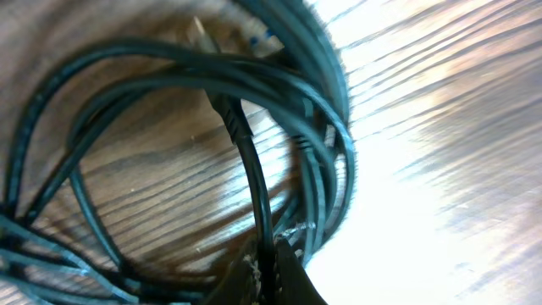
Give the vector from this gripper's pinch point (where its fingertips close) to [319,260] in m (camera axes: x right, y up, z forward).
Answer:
(0.027, -0.025, 0.056)

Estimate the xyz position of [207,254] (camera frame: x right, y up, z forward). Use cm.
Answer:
(-3.2, -5.0, 13.6)

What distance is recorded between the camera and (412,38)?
0.109 meters

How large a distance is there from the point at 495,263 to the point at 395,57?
16.3 centimetres

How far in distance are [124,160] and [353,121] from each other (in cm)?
9.7

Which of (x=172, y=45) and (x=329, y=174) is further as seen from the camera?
(x=329, y=174)

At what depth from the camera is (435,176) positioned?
14.0 centimetres

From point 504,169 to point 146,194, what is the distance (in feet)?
0.596

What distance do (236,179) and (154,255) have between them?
5.6cm

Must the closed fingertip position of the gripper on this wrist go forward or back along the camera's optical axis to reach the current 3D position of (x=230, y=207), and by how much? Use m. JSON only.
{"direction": "forward", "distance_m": 0.032}

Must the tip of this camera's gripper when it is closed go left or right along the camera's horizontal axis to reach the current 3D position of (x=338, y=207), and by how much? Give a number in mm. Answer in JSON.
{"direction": "right", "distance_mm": 34}

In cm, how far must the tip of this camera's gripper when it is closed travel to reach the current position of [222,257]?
5.3

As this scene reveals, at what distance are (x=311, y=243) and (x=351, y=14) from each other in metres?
0.104

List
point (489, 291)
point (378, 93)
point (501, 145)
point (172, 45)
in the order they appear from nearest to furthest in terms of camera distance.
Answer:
point (172, 45) < point (378, 93) < point (501, 145) < point (489, 291)

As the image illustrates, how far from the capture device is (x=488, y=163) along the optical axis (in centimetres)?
14.3

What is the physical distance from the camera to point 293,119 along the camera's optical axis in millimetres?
107

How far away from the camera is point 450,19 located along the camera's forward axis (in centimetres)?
10.9

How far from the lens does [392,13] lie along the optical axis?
10.4 cm

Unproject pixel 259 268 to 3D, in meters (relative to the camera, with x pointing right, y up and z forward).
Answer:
(-0.003, -0.032, 0.077)

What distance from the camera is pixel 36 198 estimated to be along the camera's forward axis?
0.110 metres

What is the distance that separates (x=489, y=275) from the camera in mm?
184

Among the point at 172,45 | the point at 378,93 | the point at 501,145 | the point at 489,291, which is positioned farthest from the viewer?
the point at 489,291

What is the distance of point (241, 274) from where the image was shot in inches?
2.58

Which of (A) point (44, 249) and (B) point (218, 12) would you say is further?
(A) point (44, 249)

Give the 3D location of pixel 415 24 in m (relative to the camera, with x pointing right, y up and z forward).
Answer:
(0.057, 0.051, 0.107)

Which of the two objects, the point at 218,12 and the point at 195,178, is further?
the point at 195,178

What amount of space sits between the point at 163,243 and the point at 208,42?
0.093m
